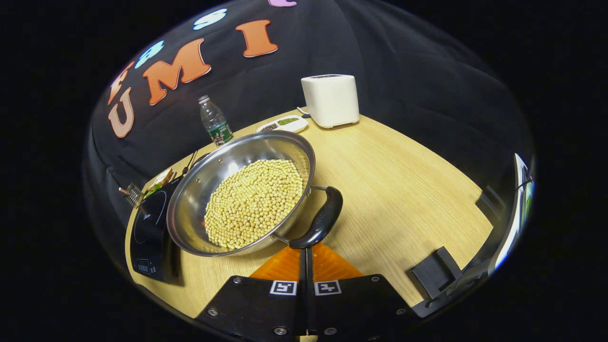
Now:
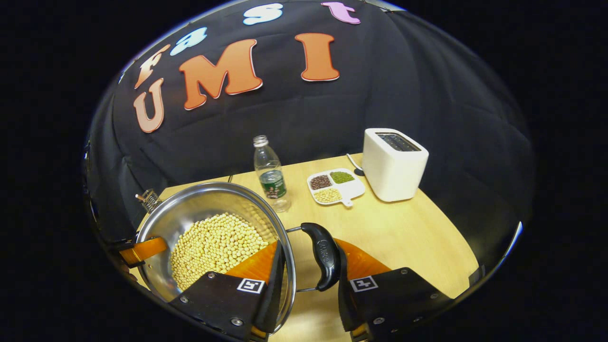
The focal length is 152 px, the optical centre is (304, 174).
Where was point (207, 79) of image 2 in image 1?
[165, 76]
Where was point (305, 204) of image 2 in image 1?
hidden
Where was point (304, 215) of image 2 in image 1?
hidden
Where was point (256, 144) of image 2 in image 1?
[200, 102]
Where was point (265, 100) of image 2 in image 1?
[216, 80]
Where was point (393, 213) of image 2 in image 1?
[339, 137]
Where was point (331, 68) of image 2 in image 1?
[269, 43]
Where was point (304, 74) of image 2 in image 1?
[246, 52]
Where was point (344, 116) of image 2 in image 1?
[288, 78]
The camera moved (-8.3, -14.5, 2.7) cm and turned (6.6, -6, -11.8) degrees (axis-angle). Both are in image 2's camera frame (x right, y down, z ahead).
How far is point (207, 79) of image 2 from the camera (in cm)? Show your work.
Match in image 1: (165, 76)
Lens distortion: too large to triangulate
Depth: about 37.0 cm
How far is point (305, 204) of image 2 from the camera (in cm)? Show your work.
Match in image 1: hidden, so can't triangulate
Depth: about 39.8 cm
